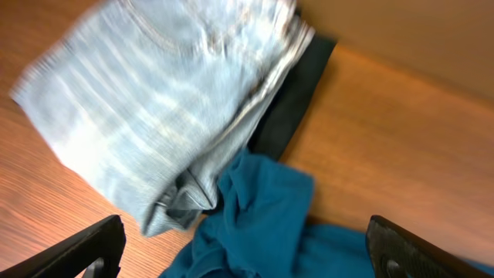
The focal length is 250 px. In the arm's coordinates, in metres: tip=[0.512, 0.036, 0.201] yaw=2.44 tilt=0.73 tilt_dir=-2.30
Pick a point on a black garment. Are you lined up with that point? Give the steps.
Black garment: pixel (280, 120)
Where the gripper would land if it went straight down: (242, 216)
Offset right in the picture ≈ 0.040 m
Offset up in the picture ≈ 0.100 m
Picture right, in the arm's axes = (cos(yaw), sin(yaw)) = (cos(2.44), sin(2.44)) = (-0.764, 0.645)
Picture up, in the arm's axes = (-sin(yaw), cos(yaw)) = (-0.645, -0.764)
Move = offset right × picture right + offset up × picture up = 0.040 × (-0.764, 0.645) + 0.100 × (-0.645, -0.764) = (-0.095, -0.051) m
Goal = tip + move = (0.512, 0.036) + (-0.095, -0.051) = (0.417, -0.015) m
Distance to move = √((-0.095)² + (-0.051)²) = 0.108 m
Lined up (within 0.02 m)? 0.108 ≥ 0.02, so no
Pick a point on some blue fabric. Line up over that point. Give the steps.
Blue fabric: pixel (255, 242)
Where the gripper would land if it went straight down: (242, 216)
Offset right in the picture ≈ 0.012 m
Offset up in the picture ≈ -0.024 m
Picture right, in the arm's axes = (cos(yaw), sin(yaw)) = (cos(2.44), sin(2.44)) = (-0.764, 0.645)
Picture up, in the arm's axes = (-sin(yaw), cos(yaw)) = (-0.645, -0.764)
Move = offset right × picture right + offset up × picture up = 0.012 × (-0.764, 0.645) + (-0.024) × (-0.645, -0.764) = (0.006, 0.026) m
Goal = tip + move = (0.512, 0.036) + (0.006, 0.026) = (0.518, 0.062) m
Distance to move = √(0.006² + 0.026²) = 0.027 m
Lined up before moving (within 0.02 m)? 0.027 ≥ 0.02, so no
